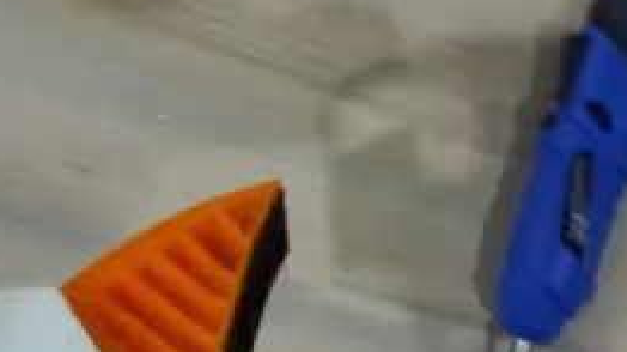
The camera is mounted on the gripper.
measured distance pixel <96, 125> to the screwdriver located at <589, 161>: 9 inches
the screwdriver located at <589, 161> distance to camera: 15 inches
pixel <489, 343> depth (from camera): 18 inches
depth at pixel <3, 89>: 18 inches
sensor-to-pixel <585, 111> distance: 15 inches
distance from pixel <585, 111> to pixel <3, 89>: 11 inches
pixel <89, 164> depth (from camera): 18 inches
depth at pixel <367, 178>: 17 inches
